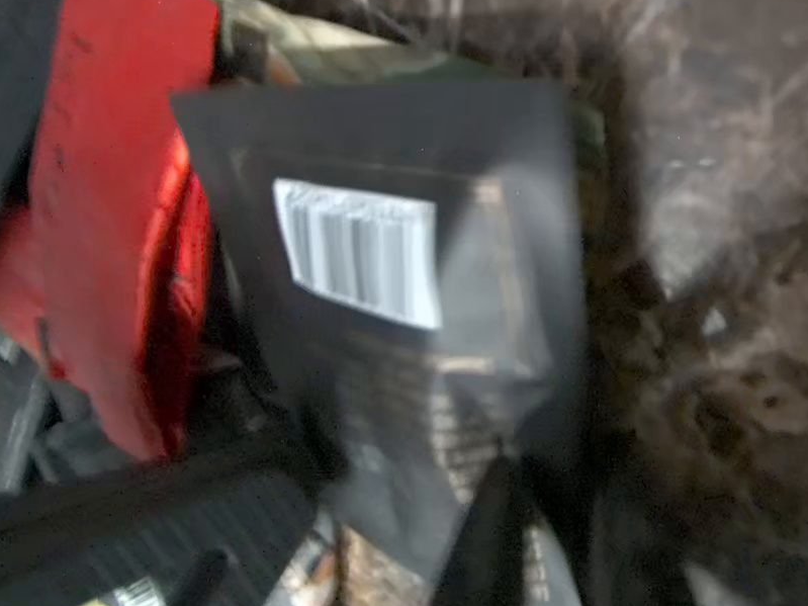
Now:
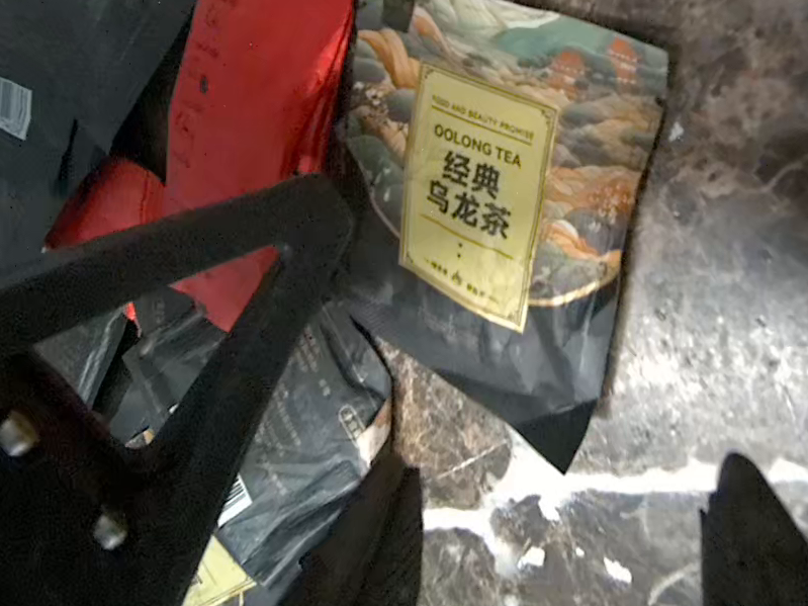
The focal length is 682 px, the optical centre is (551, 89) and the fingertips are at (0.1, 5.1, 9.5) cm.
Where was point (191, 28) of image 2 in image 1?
[49, 77]
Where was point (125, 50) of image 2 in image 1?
[0, 85]
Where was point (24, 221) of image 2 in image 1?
out of view
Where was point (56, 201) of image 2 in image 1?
out of view
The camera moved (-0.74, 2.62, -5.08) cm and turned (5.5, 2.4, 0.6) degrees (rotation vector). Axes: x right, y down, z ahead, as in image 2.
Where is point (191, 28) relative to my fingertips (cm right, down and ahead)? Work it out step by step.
Match in image 1: (49, 77)
Lens distortion: small
With the camera's turn undone = (49, 77) rotated by (-5.5, -2.4, -0.6) degrees = (2, 149)
Parallax in x = 2 - 191 = -189 px
Pixels from centre = 2 - 551 = -549 px
Depth = (focal length · move right - pixels from centre · move ahead) / parallax = (682 · (-0.74) - (-549) · (-5.08)) / (-189) = (-504.68 - 2788.92) / (-189) = -3293.6 / (-189) = 17.4 cm
Right of the camera = (x - centre x) · depth / focal length = (191 - 551) · 17.4 / 682 = -9.2 cm
Down from the camera = (y - centre y) · depth / focal length = (28 - 89) · 17.4 / 682 = -1.6 cm
Offset = (right, down, depth) - fingertips = (-9.2, -1.6, 17.4) - (0.1, 5.1, 9.5) = (-9.3, -6.7, 7.9) cm
Is that point where the fingertips would close? no
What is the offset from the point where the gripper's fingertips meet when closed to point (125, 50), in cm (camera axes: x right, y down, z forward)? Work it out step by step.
Match in image 1: (0, 85)
Lens distortion: small
With the camera's turn undone = (0, 85) rotated by (-5.5, -2.4, -0.6) degrees = (-51, 158)
Parallax in x = -51 - 125 = -176 px
Pixels from centre = -51 - 551 = -602 px
Depth = (focal length · move right - pixels from centre · move ahead) / parallax = (682 · (-0.74) - (-602) · (-5.08)) / (-176) = (-504.68 - 3058.16) / (-176) = -3562.84 / (-176) = 20.2 cm
Right of the camera = (x - centre x) · depth / focal length = (125 - 551) · 20.2 / 682 = -12.6 cm
Down from the camera = (y - centre y) · depth / focal length = (50 - 89) · 20.2 / 682 = -1.2 cm
Offset = (right, down, depth) - fingertips = (-12.6, -1.2, 20.2) - (0.1, 5.1, 9.5) = (-12.7, -6.3, 10.7) cm
Is that point where the fingertips would close? no
